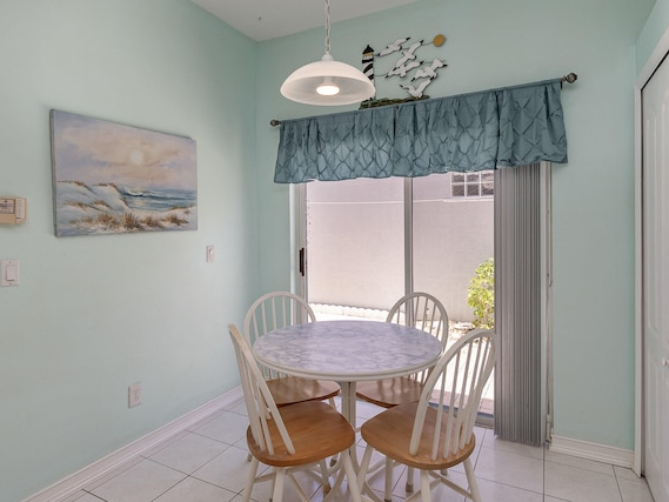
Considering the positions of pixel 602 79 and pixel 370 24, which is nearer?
pixel 602 79

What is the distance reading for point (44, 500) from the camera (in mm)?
1945

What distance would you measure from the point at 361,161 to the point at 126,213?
151 cm

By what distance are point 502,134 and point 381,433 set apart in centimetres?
174

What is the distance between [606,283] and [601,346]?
35 centimetres

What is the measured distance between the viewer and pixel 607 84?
87.9 inches

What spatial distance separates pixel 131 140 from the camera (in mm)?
2329

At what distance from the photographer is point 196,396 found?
2859mm

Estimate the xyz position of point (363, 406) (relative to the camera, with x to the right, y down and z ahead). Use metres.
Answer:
(0.21, 1.13, 3.03)

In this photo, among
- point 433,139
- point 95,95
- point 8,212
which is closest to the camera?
point 8,212

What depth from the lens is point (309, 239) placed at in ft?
11.2

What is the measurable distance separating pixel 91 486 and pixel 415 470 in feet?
5.48

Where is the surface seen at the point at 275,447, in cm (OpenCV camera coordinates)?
(-23, 75, 159)

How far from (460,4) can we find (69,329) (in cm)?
289

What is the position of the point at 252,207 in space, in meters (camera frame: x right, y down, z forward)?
(-0.66, -0.35, 3.34)

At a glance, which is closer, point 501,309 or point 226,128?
point 501,309

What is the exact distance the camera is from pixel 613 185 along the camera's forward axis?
7.33 feet

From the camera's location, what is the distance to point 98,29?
217 cm

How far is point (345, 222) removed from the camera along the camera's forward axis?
3.30m

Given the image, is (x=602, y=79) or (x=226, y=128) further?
(x=226, y=128)

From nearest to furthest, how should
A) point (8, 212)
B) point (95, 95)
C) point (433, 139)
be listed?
1. point (8, 212)
2. point (95, 95)
3. point (433, 139)

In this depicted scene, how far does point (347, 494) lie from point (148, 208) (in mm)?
1894

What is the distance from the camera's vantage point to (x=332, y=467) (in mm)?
2090
